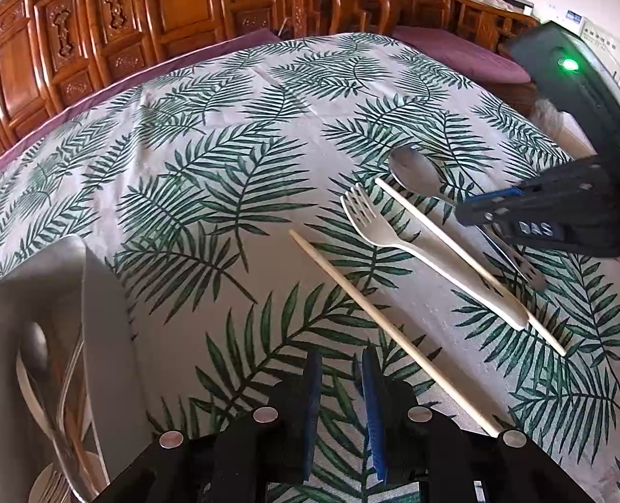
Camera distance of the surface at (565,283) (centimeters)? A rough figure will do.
Looks like 18 centimeters.

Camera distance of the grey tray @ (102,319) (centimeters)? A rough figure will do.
Looks like 14 centimeters.

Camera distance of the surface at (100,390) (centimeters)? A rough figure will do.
Looks like 11 centimeters.

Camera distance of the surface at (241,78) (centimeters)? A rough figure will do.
Looks like 40 centimeters.

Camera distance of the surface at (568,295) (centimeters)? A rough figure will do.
Looks like 17 centimeters.

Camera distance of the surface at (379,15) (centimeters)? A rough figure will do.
Looks like 60 centimeters.

